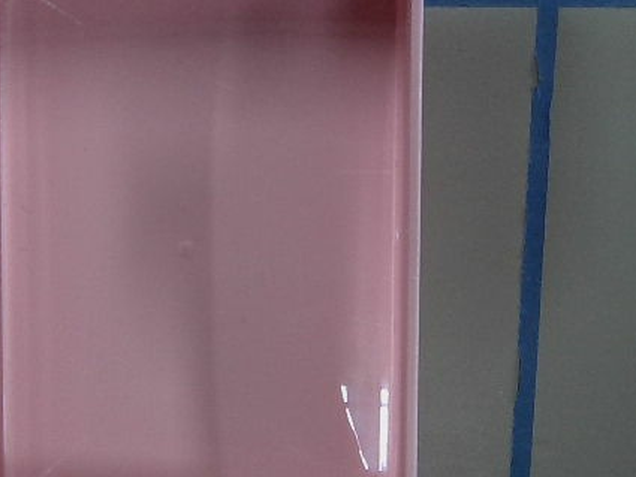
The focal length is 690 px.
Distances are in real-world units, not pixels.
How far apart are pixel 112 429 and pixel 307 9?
0.26 m

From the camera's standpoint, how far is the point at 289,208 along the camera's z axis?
14.53 inches

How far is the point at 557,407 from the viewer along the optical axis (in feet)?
1.19

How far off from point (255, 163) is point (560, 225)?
161mm

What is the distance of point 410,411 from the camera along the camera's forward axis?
0.27 m

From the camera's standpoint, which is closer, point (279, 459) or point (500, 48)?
point (500, 48)

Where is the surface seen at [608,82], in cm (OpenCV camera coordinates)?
(14.5, -7.8, 34.8)

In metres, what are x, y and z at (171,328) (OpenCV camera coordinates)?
(-0.081, 0.050, 0.382)

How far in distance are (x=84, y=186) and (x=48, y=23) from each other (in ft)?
0.30

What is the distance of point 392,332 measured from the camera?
1.206 feet

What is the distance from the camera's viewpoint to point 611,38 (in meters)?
0.35

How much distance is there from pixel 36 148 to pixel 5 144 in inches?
0.76

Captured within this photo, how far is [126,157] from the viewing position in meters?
0.38

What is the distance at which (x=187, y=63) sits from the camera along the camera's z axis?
1.210 ft

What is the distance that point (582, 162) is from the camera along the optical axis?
13.87 inches

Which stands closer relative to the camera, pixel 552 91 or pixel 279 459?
pixel 552 91

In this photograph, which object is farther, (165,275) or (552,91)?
(165,275)

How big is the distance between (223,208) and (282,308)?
6.3 cm

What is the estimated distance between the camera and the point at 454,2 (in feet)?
1.16

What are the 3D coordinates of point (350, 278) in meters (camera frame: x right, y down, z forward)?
(0.017, 0.021, 0.369)

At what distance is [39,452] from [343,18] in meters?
0.30
